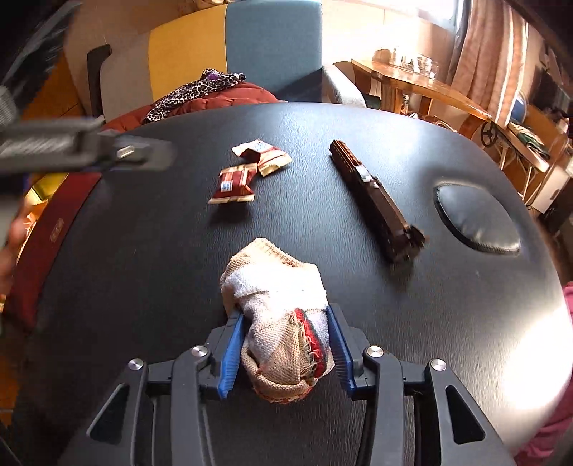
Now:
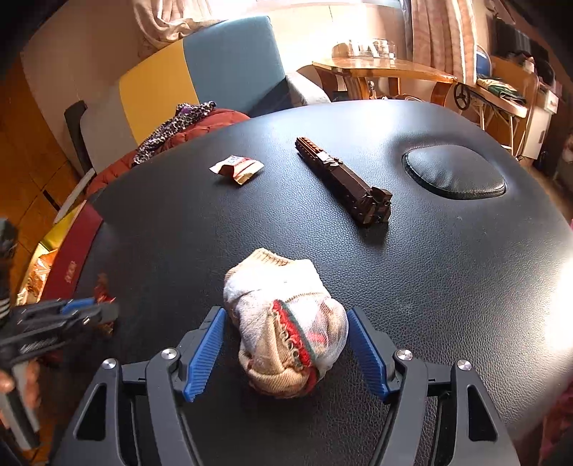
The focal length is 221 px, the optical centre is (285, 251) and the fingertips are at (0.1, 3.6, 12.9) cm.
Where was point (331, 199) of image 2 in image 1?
[360, 219]
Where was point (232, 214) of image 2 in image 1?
[251, 207]
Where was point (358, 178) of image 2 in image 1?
[397, 209]
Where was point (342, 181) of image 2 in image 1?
[379, 206]
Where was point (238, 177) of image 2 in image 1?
[263, 167]
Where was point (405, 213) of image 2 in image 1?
[430, 255]
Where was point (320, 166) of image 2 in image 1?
[356, 181]
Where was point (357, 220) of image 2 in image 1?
[386, 255]
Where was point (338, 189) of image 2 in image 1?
[371, 212]
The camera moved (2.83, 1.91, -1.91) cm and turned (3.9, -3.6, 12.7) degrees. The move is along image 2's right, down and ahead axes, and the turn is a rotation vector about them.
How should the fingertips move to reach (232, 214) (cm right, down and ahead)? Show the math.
Same point in image 1: (251, 207)
Lens distortion: small
Without the rotation = (251, 207) rotated by (-3.9, 3.6, -12.7) degrees = (258, 229)
Disparity in x = 258 - 232 = 26 px
Pixels from centre = 258 - 285 = -27 px
Depth = (focal length * move right - pixels from centre * move ahead) / disparity = (221 * 2.83 - (-27) * (-1.91)) / 26 = (625.43 - 51.57) / 26 = 573.86 / 26 = 22.1 cm
Right of the camera: about -5.5 cm
Down from the camera: about -3.8 cm
From the fingertips = (right, down, depth) - fingertips = (-5.5, -3.8, 22.1) - (0.1, 3.6, 12.9) = (-5.6, -7.4, 9.2) cm
Between the fingers? no
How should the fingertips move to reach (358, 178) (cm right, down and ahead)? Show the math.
Same point in image 1: (397, 209)
Lens distortion: too large to triangulate
Estimated depth: about 17.8 cm
Right of the camera: about 6.4 cm
Down from the camera: about -6.4 cm
From the fingertips = (right, down, depth) - fingertips = (6.4, -6.4, 17.8) - (0.1, 3.6, 12.9) = (6.3, -10.0, 4.9) cm
Between the fingers? no
